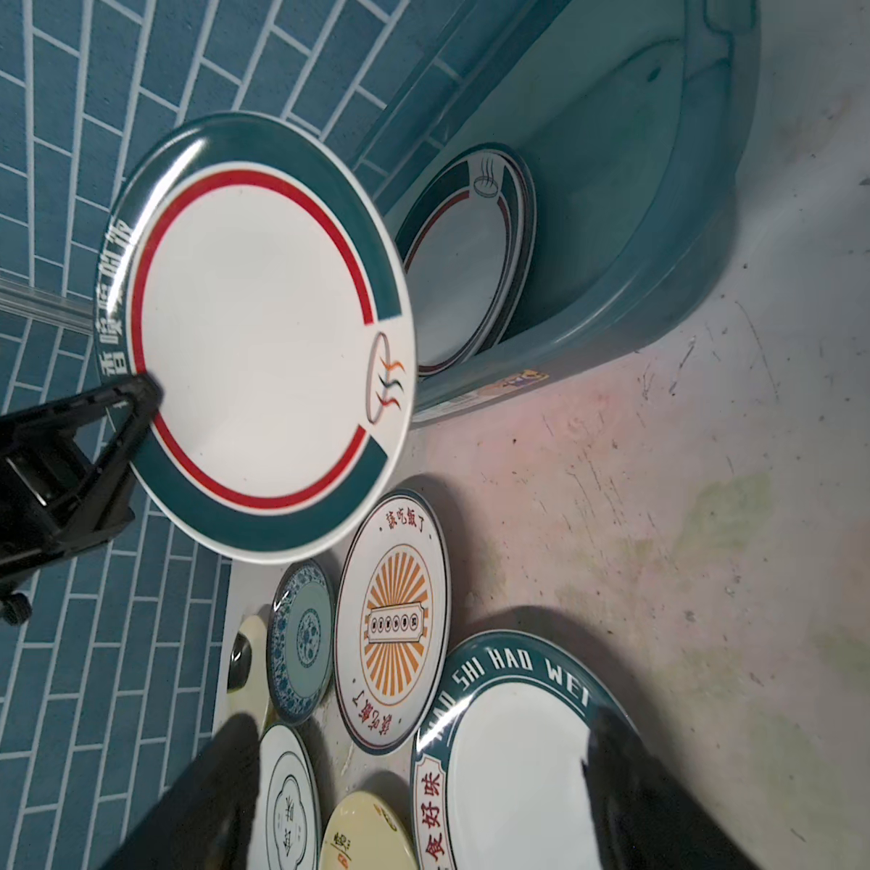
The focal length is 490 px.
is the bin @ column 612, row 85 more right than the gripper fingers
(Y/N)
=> Y
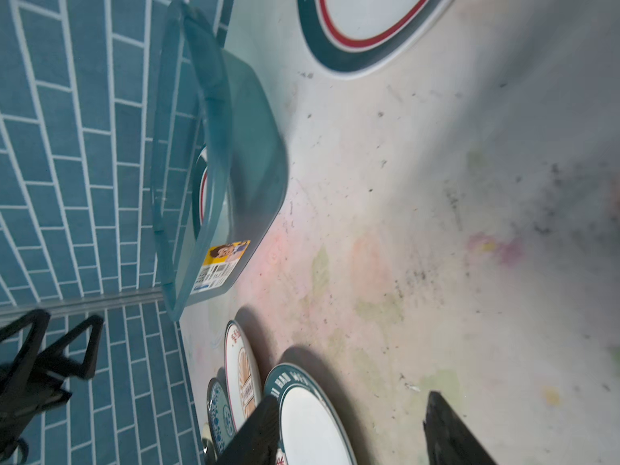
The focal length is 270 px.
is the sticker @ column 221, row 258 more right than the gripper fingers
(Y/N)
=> N
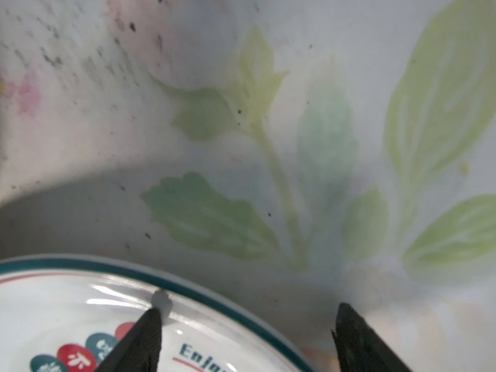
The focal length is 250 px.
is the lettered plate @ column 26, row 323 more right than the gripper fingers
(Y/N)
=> N
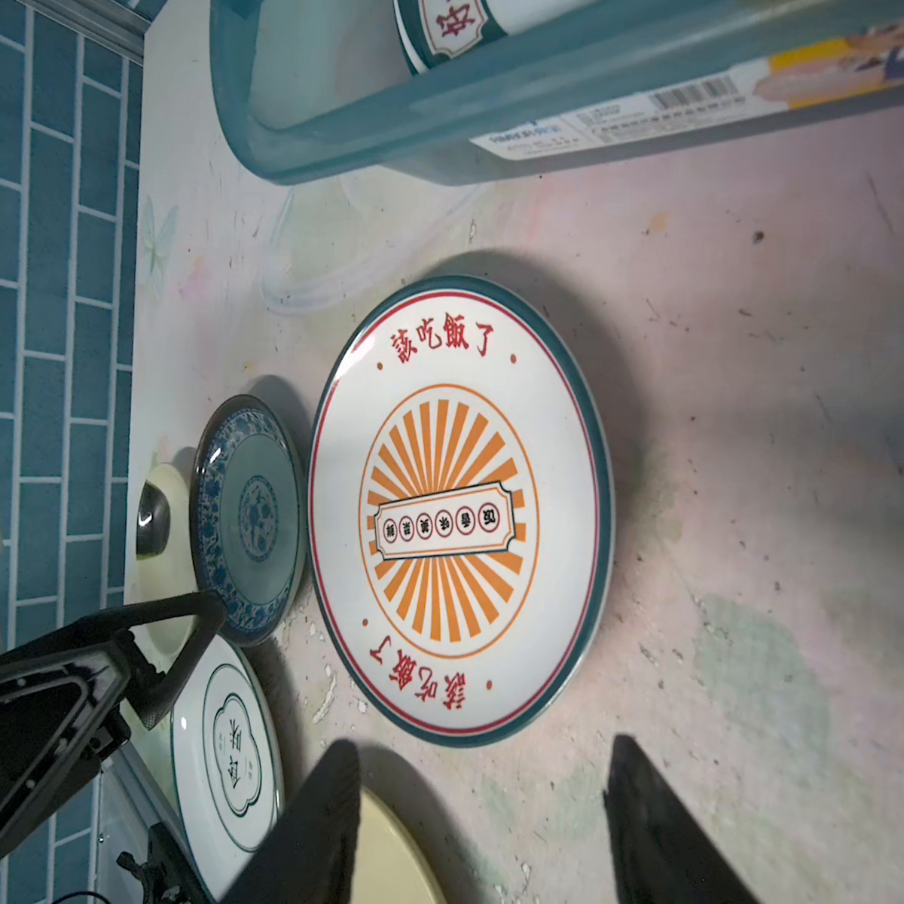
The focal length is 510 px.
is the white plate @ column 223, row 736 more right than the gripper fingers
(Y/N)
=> N
